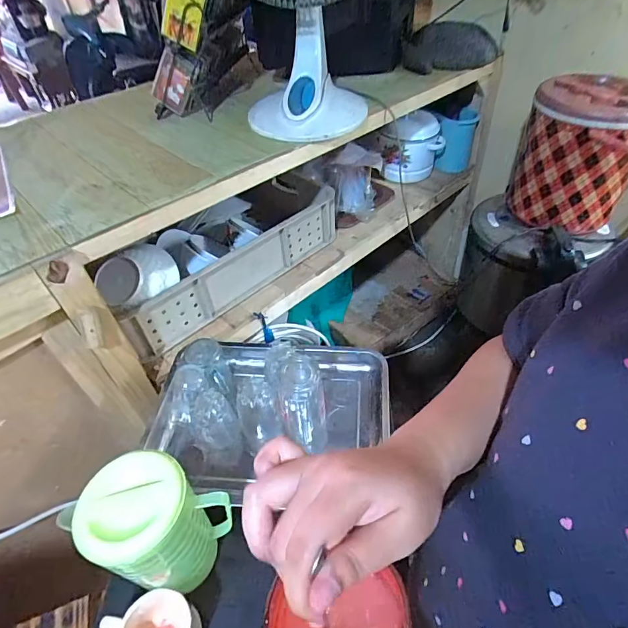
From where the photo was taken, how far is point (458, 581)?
303mm

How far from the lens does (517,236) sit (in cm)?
105.9

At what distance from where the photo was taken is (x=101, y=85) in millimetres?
2389

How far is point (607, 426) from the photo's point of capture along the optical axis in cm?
21.2

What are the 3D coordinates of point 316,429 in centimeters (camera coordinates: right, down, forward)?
(0.6, 19.5, 70.8)

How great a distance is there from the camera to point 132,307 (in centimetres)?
79.2

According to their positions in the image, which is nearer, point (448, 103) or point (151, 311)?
point (151, 311)

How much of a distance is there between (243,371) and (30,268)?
1.195 ft

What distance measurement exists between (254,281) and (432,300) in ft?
2.770

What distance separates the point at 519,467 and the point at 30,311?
61.5 cm

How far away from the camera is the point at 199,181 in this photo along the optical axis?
683mm

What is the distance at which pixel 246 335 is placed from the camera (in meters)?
0.965

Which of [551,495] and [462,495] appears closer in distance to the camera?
[551,495]

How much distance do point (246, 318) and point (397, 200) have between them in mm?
602

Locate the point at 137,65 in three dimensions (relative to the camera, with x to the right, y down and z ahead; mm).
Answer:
(-904, -1276, 2119)

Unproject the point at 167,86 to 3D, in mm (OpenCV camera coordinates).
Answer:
(-284, -444, 803)

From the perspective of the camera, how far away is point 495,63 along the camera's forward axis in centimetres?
114.2

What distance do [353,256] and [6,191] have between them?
0.733 meters

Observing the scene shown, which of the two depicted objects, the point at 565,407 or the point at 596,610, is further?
the point at 565,407

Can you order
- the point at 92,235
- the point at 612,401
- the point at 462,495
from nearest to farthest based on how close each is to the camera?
the point at 612,401 < the point at 462,495 < the point at 92,235

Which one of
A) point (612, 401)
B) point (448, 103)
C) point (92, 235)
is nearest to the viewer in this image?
point (612, 401)

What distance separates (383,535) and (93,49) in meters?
2.732

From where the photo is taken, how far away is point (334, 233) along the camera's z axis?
42.20 inches
